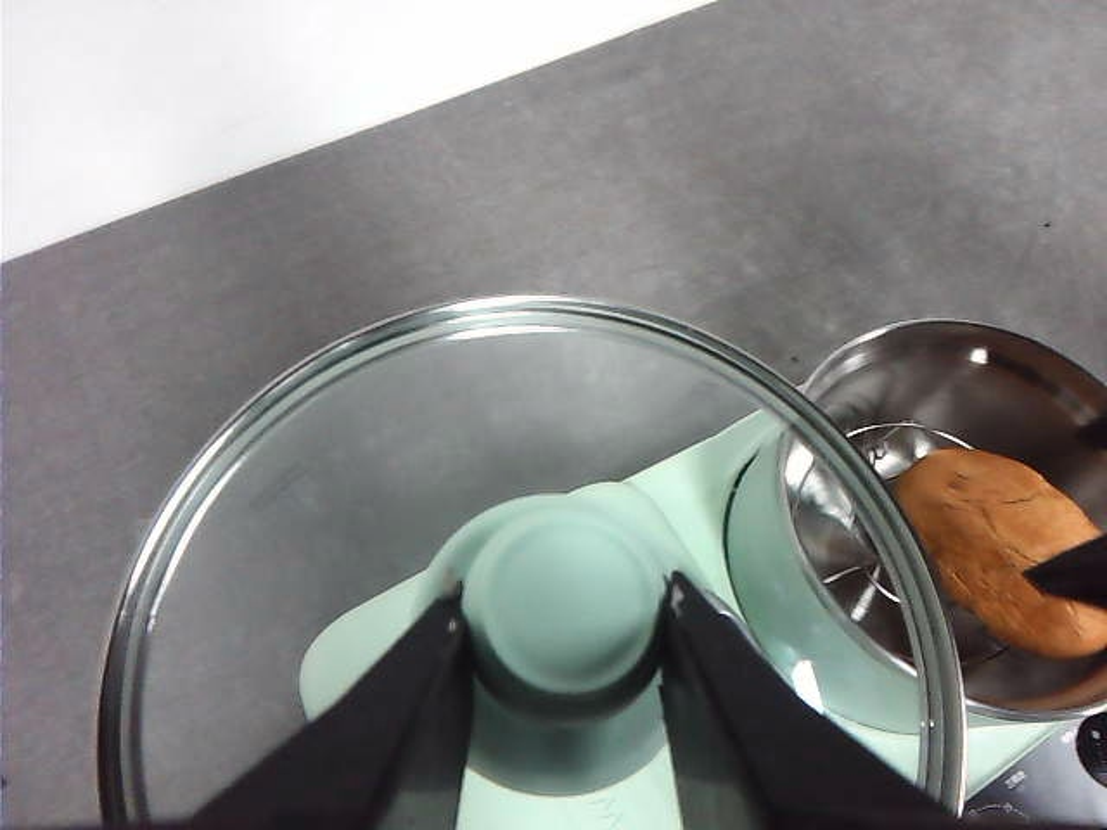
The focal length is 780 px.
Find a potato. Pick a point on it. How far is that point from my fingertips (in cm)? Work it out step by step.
Where the fingertips would meet: at (573, 604), depth ≈ 12.3 cm
Potato: at (1002, 545), depth ≈ 29.7 cm
Forward = object depth - fingertip depth = 29.7 - 12.3 = 17.4 cm
Right of the fingertips ≈ 16.3 cm
Down from the fingertips ≈ 1.9 cm
Distance = sqrt(forward^2 + right^2 + down^2) = sqrt(17.4^2 + 16.3^2 + 1.9^2) = 23.9 cm
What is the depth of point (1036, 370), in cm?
33.3
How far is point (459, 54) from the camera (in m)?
0.528
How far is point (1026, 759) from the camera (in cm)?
33.7
